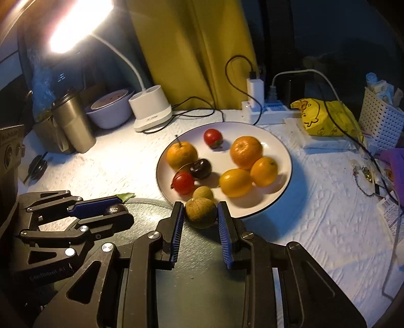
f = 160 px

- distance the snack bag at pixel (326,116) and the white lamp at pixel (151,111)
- 37.3 cm
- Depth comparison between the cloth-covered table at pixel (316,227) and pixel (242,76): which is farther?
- pixel (242,76)
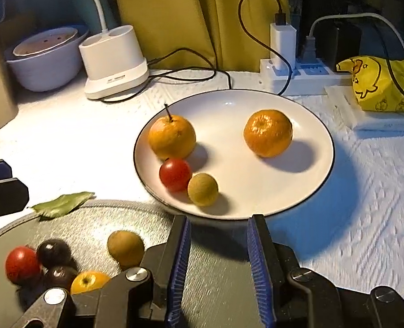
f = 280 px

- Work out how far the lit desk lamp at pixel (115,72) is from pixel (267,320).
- 40.7 cm
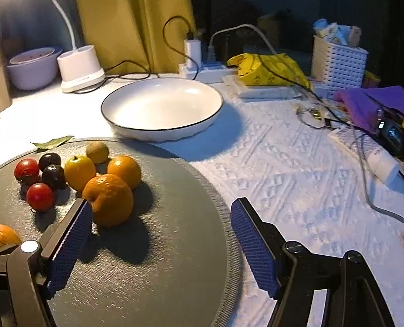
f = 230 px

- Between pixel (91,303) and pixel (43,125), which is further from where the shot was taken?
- pixel (43,125)
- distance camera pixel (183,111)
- 33.7 cm
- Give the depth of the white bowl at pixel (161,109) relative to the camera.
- 34.4 cm
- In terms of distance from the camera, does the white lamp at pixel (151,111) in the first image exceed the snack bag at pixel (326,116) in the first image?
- yes
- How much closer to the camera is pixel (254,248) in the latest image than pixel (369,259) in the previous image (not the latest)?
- 7.7 cm
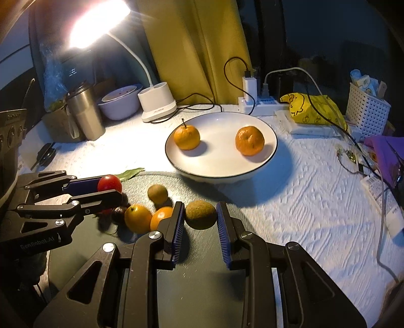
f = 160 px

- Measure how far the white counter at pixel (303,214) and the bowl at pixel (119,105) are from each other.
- 47.4 cm
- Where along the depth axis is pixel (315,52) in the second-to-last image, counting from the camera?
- 40.7 cm
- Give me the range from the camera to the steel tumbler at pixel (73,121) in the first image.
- 26.9 cm
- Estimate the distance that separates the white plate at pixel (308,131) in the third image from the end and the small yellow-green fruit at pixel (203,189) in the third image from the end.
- 12.6 cm
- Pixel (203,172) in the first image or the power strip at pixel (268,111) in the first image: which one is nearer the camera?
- pixel (203,172) in the first image
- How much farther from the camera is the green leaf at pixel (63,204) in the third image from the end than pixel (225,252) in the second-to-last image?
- 6.0 cm
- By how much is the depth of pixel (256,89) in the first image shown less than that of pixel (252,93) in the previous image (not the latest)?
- 11.4 cm
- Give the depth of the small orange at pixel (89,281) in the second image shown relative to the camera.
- 14.4 cm
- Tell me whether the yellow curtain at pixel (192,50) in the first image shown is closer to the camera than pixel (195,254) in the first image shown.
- no
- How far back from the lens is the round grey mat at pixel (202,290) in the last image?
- 11.1 cm
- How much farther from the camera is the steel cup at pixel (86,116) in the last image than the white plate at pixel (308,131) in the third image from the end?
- 6.1 cm
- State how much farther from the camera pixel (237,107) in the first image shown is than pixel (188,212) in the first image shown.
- 24.0 cm
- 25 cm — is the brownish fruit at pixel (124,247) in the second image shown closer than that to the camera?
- yes
